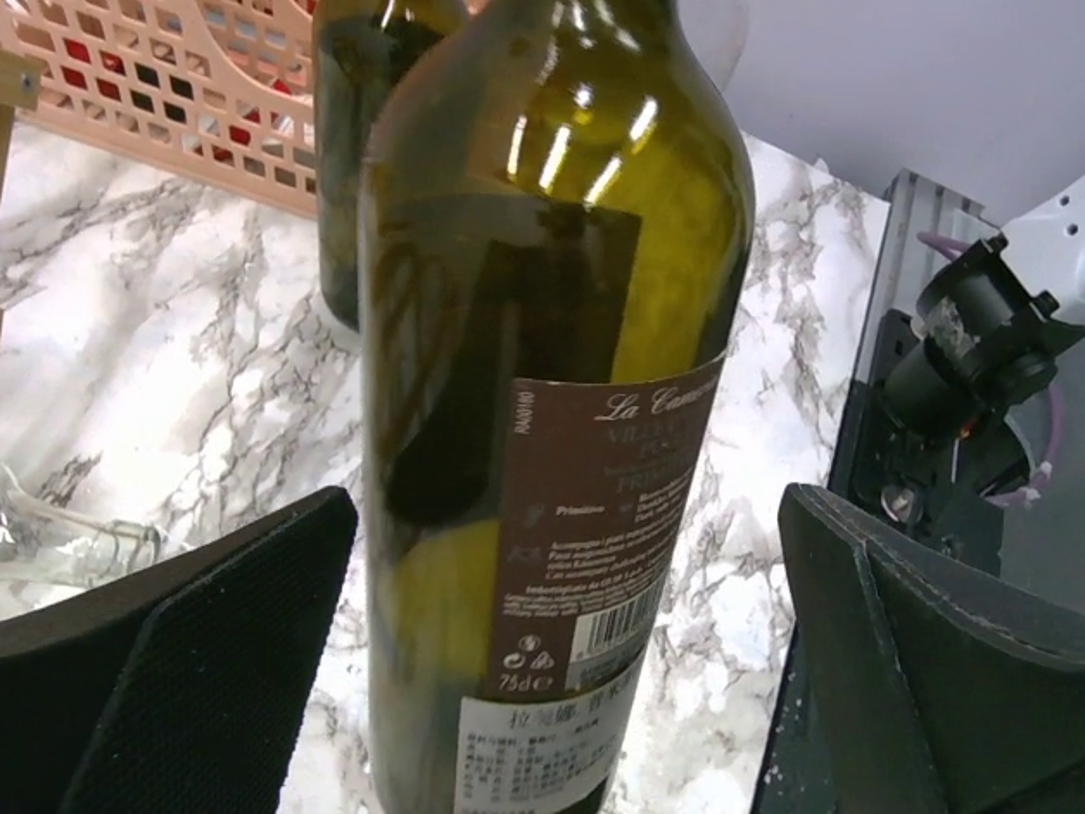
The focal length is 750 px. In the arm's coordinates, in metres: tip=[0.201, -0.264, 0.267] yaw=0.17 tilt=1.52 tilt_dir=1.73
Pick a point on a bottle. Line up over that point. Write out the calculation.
Bottle: at (555, 192)
Going straight down, the gripper lands at: (564, 502)
Offset right in the image: about -0.015 m
Offset up in the image: about 0.016 m
Image right, in the arm's axes = (cos(yaw), sin(yaw)) = (cos(0.17), sin(0.17)) = (0.986, 0.169)
Image up, in the arm's axes = (-sin(yaw), cos(yaw)) = (-0.169, 0.986)
Move = offset right * image right + offset up * image up = -0.015 * (0.986, 0.169) + 0.016 * (-0.169, 0.986) = (-0.017, 0.013) m
New position = tip + move = (0.201, -0.264) + (-0.017, 0.013) = (0.184, -0.251) m
Length of the move = sqrt((-0.017)^2 + 0.013^2) = 0.021 m
Lined up before the move (within 0.02 m)? 0.021 >= 0.02, so no
